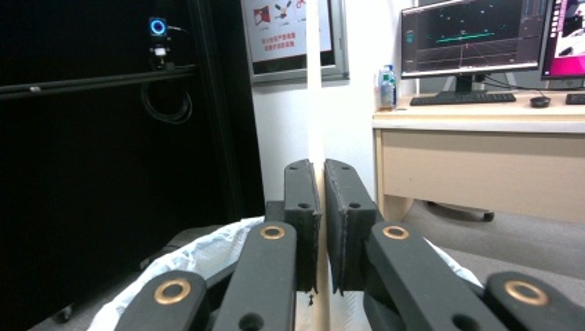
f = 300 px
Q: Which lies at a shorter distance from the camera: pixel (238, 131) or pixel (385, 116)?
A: Pixel (385, 116)
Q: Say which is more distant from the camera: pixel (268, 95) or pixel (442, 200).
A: Pixel (268, 95)
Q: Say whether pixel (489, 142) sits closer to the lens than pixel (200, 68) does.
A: Yes
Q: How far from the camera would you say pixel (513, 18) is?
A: Approx. 1.30 m
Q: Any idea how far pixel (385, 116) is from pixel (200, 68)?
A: Approx. 0.96 m
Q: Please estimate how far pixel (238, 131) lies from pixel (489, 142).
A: Approx. 1.21 m
